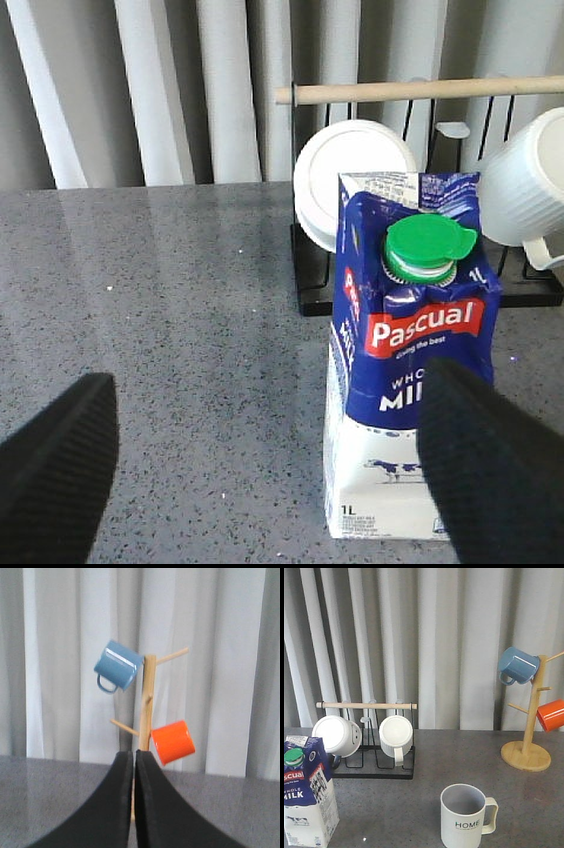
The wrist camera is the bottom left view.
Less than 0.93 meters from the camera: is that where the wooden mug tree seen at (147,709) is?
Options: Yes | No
Yes
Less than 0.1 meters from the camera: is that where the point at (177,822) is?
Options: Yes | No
Yes
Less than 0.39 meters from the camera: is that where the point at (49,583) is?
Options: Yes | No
No
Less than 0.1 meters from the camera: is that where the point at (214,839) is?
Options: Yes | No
Yes
